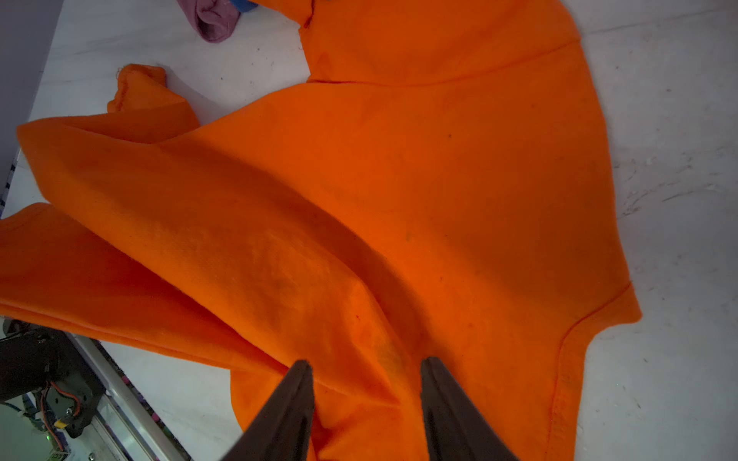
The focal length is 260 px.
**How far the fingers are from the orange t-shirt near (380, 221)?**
4 inches

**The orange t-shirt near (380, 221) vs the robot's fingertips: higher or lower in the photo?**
higher

